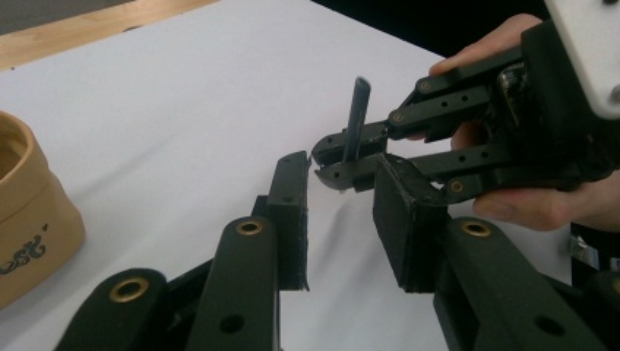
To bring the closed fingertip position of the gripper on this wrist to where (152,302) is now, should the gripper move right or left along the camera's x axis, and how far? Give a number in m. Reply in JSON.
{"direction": "left", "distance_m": 0.037}

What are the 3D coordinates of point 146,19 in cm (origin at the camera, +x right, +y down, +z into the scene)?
(-21.8, -20.9, 42.2)

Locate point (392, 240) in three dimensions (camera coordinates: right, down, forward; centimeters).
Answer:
(2.2, 1.7, 8.6)

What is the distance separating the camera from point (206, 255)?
0.206 metres

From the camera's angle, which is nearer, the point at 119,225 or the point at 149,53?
the point at 119,225

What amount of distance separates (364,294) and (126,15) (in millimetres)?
459

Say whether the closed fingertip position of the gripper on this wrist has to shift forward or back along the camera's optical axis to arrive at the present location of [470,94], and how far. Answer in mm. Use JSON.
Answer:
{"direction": "forward", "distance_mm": 45}

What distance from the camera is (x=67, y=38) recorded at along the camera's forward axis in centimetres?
36.8

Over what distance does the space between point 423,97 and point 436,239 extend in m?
0.109

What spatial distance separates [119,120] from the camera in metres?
0.270

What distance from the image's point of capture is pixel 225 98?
31.5cm

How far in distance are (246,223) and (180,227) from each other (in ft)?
0.528

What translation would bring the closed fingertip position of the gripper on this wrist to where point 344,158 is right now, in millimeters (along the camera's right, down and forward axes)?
(8, -11, 51)

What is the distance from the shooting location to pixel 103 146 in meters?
0.249

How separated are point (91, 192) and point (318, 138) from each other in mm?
186

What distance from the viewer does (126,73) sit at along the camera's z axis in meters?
0.313

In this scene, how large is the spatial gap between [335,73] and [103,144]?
0.833 ft

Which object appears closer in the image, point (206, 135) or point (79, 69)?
point (206, 135)

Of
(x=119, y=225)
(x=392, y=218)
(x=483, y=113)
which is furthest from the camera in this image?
(x=119, y=225)

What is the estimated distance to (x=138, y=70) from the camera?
1.045 feet

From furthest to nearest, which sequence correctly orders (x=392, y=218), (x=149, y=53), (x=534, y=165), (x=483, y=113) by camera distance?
(x=149, y=53) > (x=483, y=113) > (x=534, y=165) > (x=392, y=218)

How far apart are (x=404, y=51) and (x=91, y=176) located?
406 mm

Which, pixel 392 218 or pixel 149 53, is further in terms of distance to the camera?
pixel 149 53

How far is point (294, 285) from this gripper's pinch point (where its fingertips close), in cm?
4.2

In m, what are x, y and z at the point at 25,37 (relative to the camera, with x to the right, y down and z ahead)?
(-0.320, -0.156, 0.356)

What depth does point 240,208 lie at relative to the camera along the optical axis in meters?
0.234

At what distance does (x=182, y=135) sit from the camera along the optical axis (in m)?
0.272
